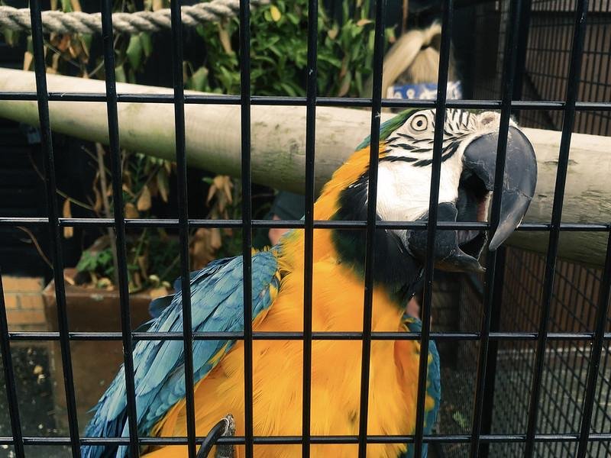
Question: At what distance from the camera does the dried brown leaf at [67, 214] appear?
Answer: 1.54 m.

